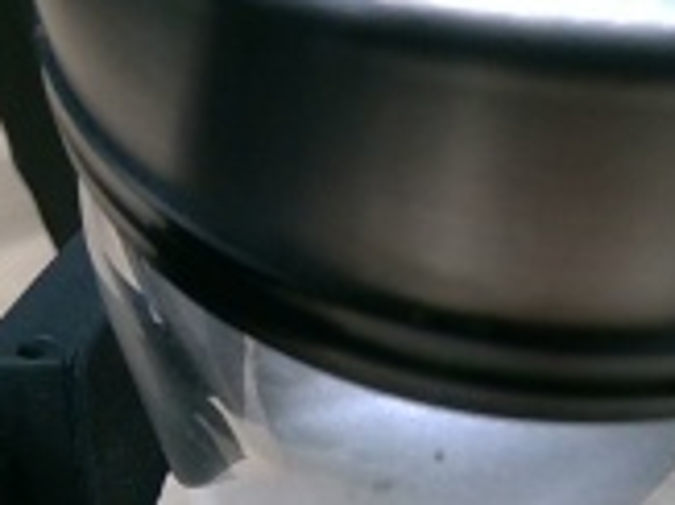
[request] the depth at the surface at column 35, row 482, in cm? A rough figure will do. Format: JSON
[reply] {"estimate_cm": 8}
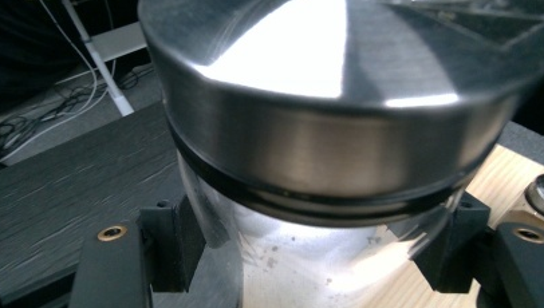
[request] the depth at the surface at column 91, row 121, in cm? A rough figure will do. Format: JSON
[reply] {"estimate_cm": 163}
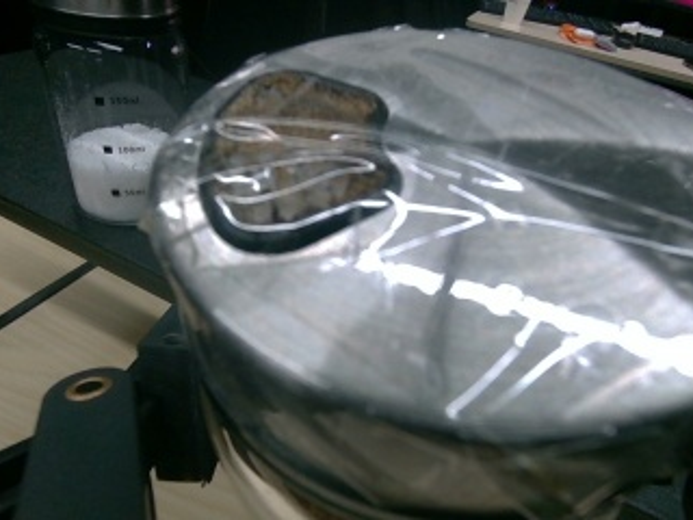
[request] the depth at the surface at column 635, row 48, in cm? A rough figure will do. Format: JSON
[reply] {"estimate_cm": 125}
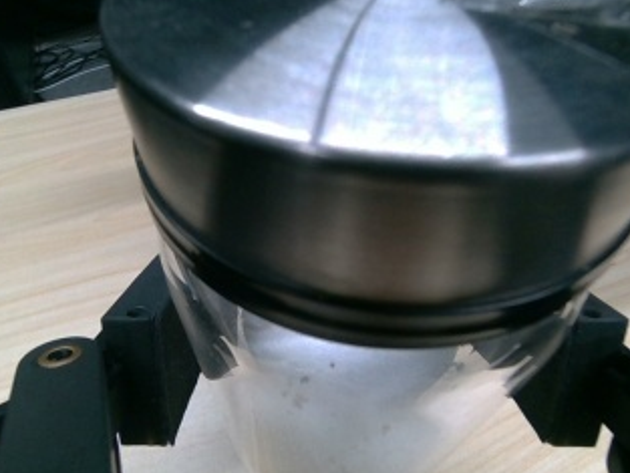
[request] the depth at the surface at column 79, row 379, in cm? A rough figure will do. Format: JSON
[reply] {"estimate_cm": 6}
